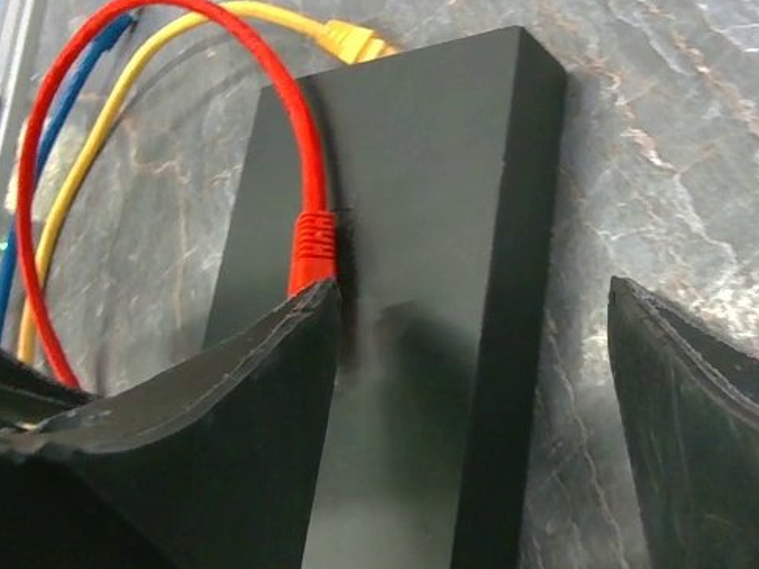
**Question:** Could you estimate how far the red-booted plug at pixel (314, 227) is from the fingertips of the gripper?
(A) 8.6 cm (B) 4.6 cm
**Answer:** B

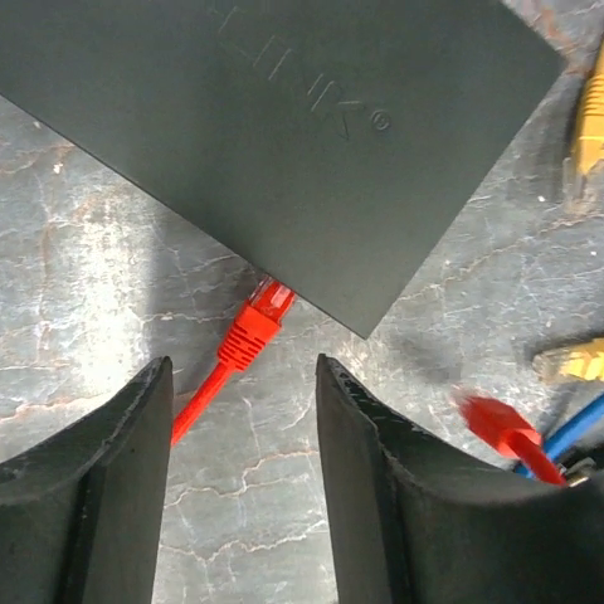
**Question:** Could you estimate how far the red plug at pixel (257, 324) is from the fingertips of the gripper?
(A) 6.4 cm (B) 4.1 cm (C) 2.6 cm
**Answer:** C

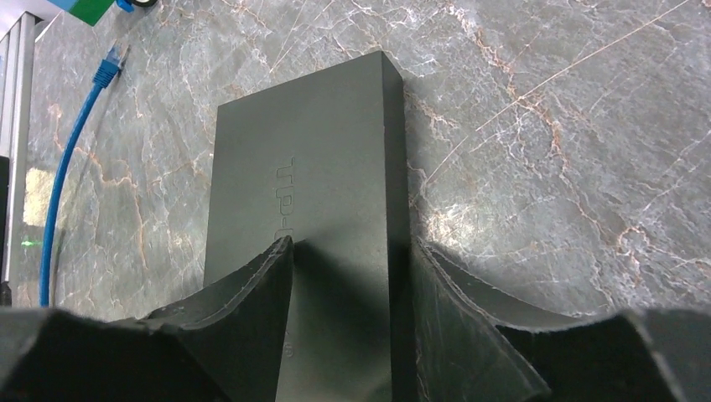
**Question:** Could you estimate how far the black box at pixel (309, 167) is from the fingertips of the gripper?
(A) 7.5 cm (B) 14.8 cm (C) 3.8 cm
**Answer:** C

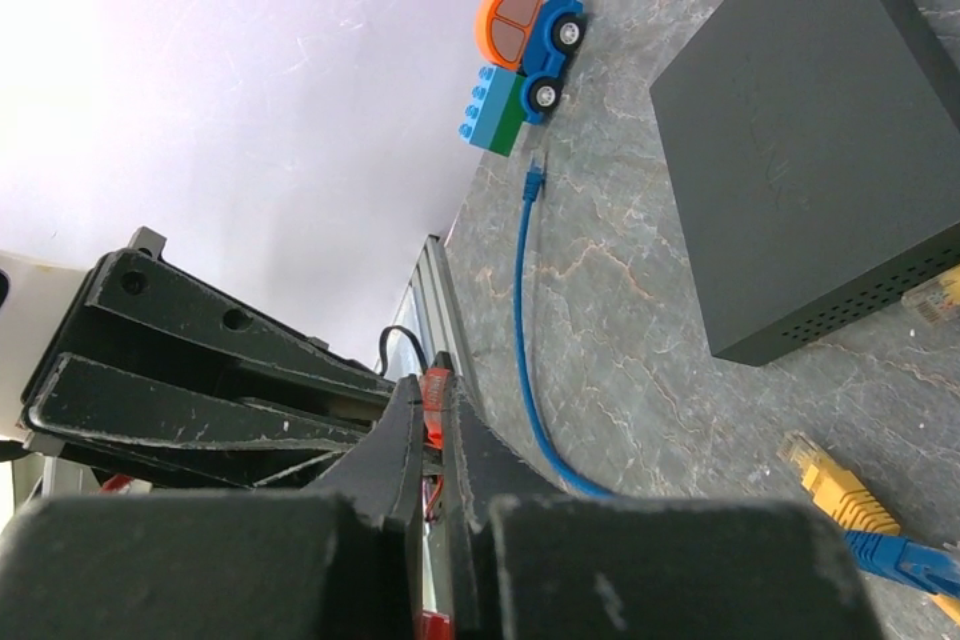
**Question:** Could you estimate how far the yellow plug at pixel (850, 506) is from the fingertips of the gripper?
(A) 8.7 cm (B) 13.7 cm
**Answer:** B

